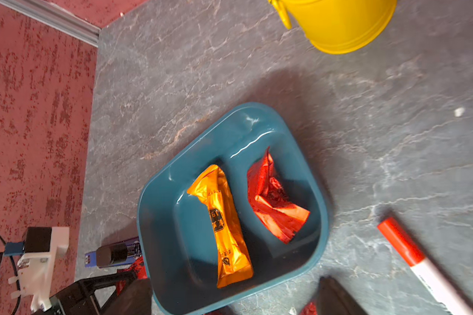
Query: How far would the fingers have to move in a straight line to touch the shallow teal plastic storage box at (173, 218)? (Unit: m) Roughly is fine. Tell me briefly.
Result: My estimate: 0.31 metres.
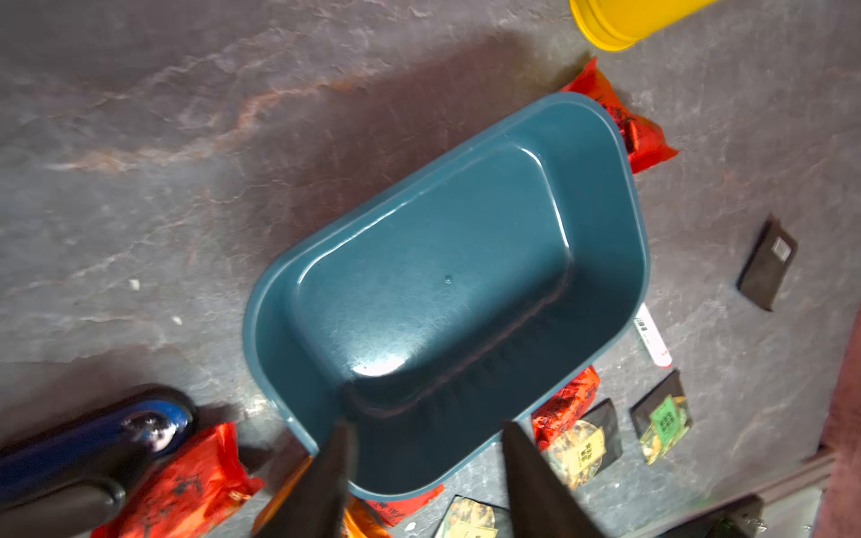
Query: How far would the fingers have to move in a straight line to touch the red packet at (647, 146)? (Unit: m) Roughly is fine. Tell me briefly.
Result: My estimate: 0.24 metres.
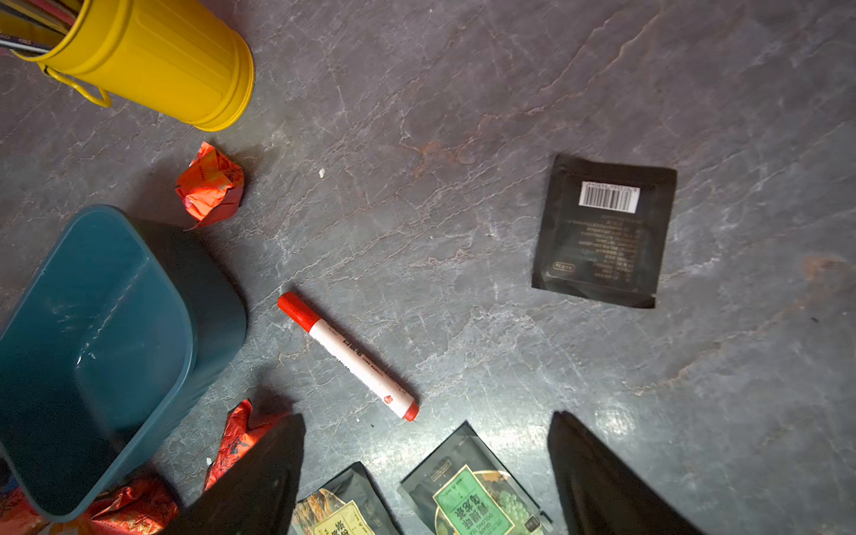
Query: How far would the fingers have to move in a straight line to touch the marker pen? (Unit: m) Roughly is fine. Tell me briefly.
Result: My estimate: 0.17 metres.
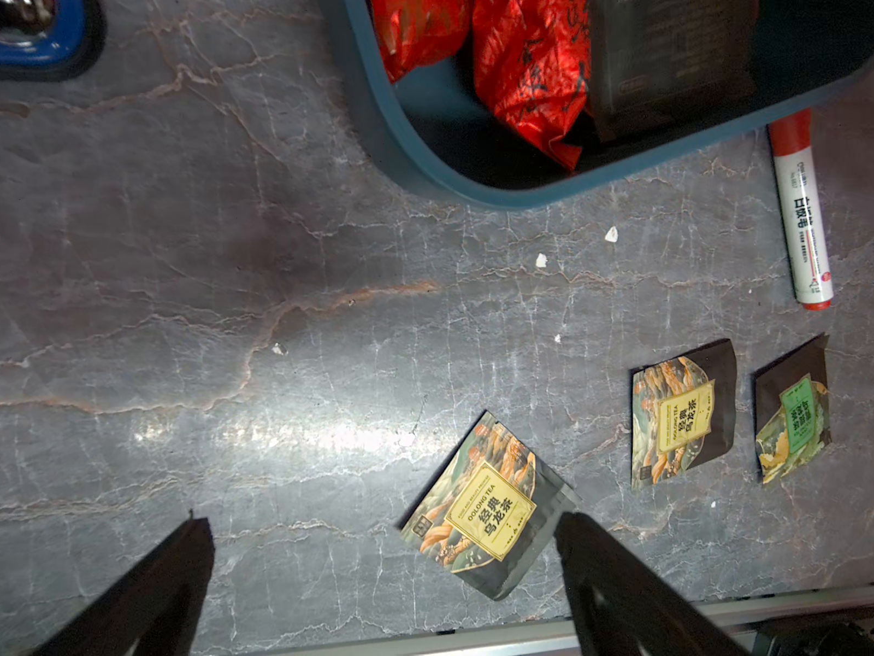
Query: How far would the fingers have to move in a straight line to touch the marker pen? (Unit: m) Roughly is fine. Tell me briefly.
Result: My estimate: 0.32 metres.
